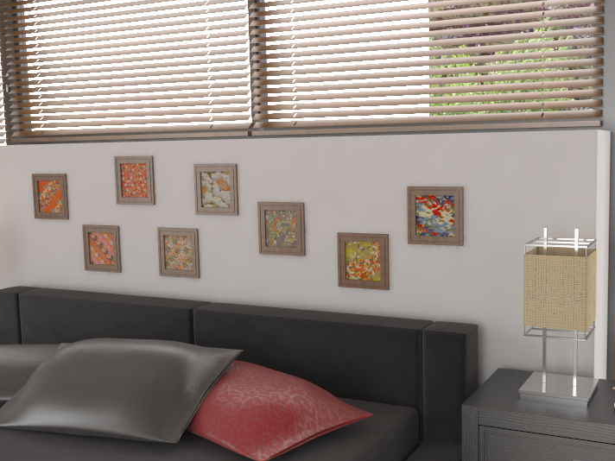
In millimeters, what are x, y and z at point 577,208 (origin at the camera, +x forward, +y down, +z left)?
(2370, -70, -853)

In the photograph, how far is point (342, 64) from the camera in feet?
10.1

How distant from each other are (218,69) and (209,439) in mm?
1699

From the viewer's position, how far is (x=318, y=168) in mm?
2809

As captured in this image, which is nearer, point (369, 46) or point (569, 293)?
point (569, 293)

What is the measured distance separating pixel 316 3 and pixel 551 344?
164 cm

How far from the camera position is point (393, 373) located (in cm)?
254

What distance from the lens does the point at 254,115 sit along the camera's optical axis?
10.8ft

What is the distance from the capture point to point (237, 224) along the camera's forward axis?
301 centimetres

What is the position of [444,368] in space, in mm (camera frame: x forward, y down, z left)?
(2444, 444, -441)

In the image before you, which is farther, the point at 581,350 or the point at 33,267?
the point at 33,267

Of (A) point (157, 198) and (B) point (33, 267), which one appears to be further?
(B) point (33, 267)

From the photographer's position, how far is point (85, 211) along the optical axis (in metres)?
3.39

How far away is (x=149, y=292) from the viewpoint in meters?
3.26

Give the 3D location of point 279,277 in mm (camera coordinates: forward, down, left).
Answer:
(2940, 180, 106)

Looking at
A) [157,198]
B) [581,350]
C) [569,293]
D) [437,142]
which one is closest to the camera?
[569,293]

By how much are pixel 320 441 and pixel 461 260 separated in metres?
0.79

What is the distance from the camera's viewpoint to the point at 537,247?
232 cm

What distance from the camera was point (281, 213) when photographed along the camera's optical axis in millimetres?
2904

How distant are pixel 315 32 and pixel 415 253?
103cm

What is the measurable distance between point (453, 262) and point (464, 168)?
12.6 inches

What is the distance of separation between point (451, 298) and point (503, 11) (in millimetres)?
1064

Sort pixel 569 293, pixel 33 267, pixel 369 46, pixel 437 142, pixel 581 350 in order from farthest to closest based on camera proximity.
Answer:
pixel 33 267 > pixel 369 46 > pixel 437 142 > pixel 581 350 > pixel 569 293
